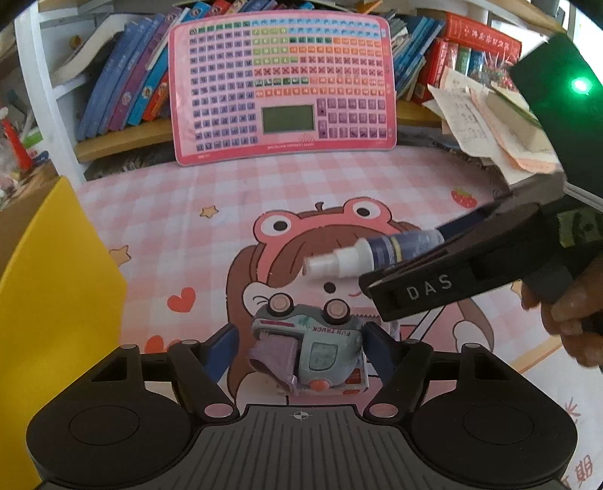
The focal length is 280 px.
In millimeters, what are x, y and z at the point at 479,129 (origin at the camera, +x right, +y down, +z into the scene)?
(232, -174, 289)

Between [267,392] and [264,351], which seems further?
[267,392]

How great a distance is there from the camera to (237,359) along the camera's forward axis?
17.9cm

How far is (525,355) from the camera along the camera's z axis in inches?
6.75

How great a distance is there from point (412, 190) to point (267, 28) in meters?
0.288

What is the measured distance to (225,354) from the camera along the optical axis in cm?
12.0

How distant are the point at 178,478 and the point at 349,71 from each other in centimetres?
42.1

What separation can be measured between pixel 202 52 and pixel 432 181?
0.348 m

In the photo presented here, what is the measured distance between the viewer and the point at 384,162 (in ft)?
1.157

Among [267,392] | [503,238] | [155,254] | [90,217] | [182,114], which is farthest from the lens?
[182,114]

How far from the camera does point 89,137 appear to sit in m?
0.363

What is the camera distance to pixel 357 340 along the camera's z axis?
0.427 feet

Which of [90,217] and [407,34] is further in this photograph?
[407,34]

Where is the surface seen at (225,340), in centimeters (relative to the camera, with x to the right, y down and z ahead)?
(-3.5, 3.6, 12.1)

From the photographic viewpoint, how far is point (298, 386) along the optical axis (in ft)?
0.416

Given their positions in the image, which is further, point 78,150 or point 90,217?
point 78,150

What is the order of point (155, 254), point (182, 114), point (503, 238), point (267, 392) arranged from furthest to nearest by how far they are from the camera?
point (182, 114) > point (155, 254) > point (267, 392) > point (503, 238)

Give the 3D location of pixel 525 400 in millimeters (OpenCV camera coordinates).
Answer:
(59, 37, 51)

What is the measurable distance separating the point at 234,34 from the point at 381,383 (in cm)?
41.8

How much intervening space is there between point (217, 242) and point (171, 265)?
4.7 cm

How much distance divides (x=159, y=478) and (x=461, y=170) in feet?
1.471

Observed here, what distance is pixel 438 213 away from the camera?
28.5 cm

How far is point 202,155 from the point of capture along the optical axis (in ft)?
1.117
